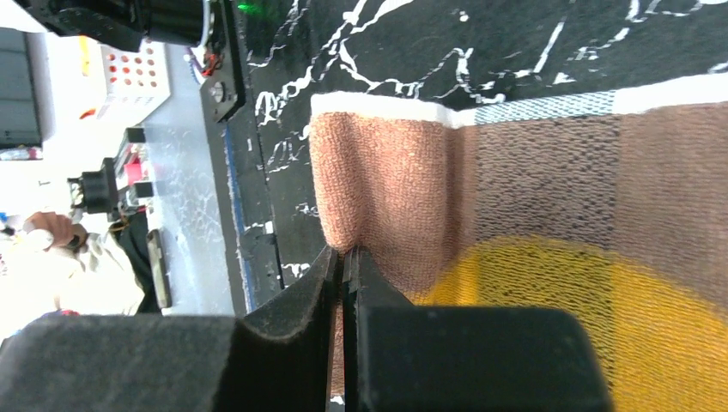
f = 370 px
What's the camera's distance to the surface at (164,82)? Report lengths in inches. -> 20.6 in
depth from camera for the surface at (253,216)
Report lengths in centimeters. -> 35.4 cm
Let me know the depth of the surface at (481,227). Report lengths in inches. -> 5.6 in
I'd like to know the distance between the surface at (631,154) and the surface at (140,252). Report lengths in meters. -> 1.000 m
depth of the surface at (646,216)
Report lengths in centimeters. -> 10.2 cm
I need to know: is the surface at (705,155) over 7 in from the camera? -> no
